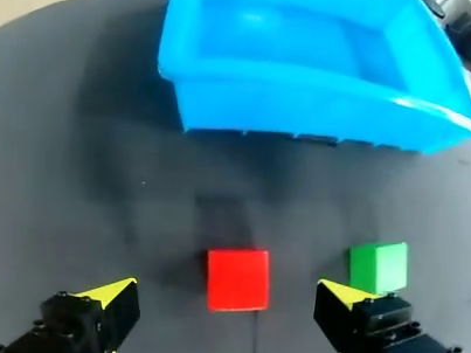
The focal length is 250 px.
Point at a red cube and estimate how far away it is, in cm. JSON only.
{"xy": [236, 272], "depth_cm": 11.3}
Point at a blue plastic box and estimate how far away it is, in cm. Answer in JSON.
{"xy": [289, 39], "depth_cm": 17.2}
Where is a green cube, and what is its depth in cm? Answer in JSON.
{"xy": [376, 264], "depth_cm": 11.9}
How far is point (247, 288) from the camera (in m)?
0.112
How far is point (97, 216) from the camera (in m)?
0.138
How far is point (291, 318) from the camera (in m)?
0.136
